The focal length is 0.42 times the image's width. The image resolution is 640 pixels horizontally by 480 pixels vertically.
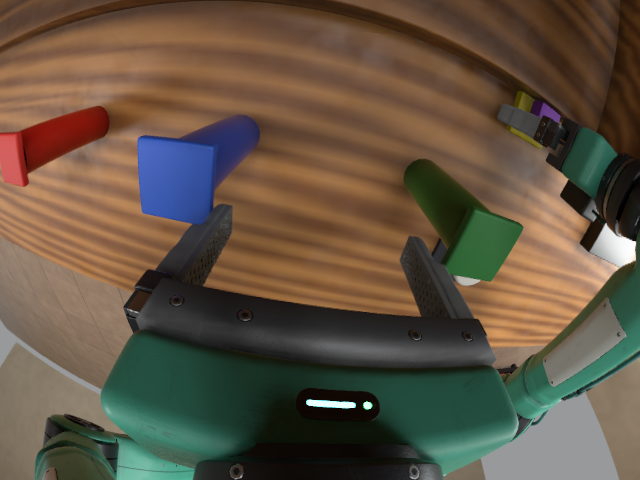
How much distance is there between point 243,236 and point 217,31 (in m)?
0.236

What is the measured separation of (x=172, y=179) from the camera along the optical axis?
0.432 ft

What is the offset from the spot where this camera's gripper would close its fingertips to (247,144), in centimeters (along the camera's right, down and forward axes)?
(-6.2, -7.7, 4.6)

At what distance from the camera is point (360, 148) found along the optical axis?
25.9cm

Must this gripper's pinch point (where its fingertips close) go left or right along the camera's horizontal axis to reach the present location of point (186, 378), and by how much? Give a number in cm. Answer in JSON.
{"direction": "left", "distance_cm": 3.0}

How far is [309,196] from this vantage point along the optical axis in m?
0.289

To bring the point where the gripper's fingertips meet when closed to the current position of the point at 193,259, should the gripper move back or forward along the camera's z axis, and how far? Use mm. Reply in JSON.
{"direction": "back", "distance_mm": 60}

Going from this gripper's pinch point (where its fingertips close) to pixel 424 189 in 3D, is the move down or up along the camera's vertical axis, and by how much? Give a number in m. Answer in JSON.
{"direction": "up", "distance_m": 0.041}

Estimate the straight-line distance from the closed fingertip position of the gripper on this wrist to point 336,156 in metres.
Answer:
0.130

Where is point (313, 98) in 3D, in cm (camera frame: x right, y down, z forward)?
(-0.6, -13.6, 23.3)

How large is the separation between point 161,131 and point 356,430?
0.315 meters

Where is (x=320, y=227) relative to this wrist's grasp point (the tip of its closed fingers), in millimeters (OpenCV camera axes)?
(0, -11, 146)

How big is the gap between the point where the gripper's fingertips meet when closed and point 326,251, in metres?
0.165

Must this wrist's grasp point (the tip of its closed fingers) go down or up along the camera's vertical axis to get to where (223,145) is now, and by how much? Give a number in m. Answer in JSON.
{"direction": "up", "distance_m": 0.059}

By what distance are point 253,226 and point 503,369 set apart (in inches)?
127.90

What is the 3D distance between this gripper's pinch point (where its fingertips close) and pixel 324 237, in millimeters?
153

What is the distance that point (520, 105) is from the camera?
20.8cm

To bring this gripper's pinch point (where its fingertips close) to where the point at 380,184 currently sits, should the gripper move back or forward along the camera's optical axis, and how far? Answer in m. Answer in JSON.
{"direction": "forward", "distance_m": 0.116}

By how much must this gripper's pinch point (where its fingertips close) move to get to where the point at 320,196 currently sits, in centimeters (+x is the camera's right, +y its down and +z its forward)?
(0.0, -4.4, 12.4)

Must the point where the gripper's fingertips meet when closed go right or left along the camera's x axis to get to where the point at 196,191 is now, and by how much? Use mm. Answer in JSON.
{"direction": "left", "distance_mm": 69}
